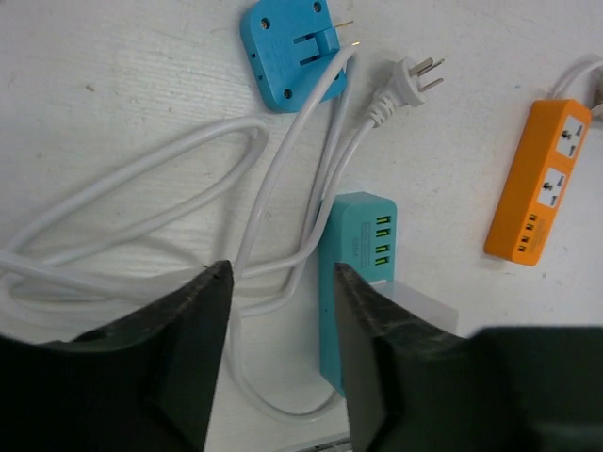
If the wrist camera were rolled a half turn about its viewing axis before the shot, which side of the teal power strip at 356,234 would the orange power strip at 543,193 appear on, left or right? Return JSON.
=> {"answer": "left"}
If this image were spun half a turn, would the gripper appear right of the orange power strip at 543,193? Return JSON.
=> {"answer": "yes"}
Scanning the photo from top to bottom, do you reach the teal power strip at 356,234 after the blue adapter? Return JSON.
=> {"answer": "yes"}
